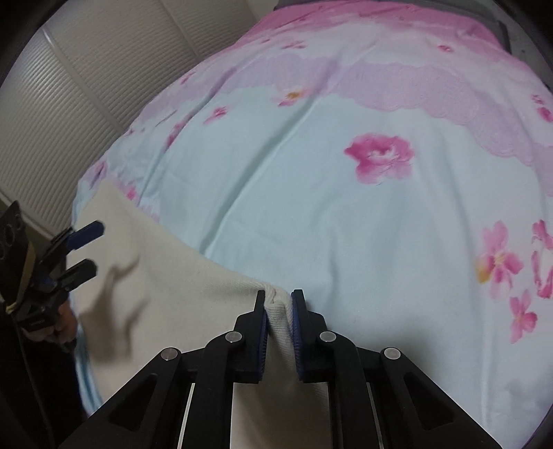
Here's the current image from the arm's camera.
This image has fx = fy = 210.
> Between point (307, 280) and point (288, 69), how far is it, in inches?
13.7
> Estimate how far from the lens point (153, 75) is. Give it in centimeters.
104.5
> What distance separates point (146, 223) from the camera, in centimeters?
23.9
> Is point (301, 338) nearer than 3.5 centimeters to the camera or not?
No
